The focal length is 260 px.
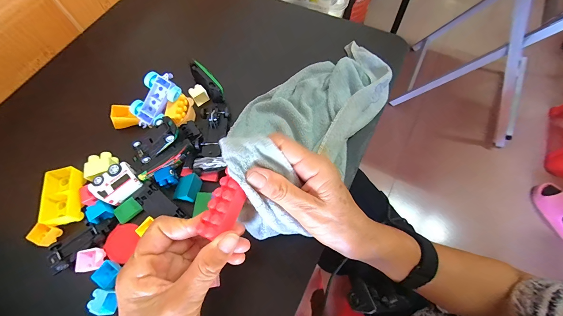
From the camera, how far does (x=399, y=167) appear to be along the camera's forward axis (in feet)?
4.185

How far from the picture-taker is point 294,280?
0.876 ft

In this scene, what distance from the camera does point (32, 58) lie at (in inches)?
15.47

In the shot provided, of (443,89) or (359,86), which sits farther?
(443,89)

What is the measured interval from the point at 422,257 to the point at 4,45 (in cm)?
58.6

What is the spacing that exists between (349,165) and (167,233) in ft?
0.699

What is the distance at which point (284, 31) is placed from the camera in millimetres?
478

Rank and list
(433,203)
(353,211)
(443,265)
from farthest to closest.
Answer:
(433,203), (443,265), (353,211)

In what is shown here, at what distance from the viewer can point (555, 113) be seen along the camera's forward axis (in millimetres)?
1197

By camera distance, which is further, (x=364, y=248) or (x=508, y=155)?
(x=508, y=155)

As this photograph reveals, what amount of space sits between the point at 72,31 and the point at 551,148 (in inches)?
63.22

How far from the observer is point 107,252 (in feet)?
0.928

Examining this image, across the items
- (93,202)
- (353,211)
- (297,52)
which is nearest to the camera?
(353,211)

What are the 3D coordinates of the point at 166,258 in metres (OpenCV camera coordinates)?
(-0.088, 0.077, 0.200)

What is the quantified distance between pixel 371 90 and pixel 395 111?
3.251ft

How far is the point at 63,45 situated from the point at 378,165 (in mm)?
1231

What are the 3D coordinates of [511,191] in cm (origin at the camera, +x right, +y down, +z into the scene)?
(100.9, 14.6, 114.5)

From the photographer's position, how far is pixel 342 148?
315 mm

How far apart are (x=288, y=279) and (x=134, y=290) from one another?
0.146 meters

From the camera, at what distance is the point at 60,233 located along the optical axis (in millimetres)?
295

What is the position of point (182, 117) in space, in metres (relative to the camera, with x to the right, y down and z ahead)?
(-0.127, -0.052, 0.335)

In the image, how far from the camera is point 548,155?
3.429ft

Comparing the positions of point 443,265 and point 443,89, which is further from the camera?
point 443,89
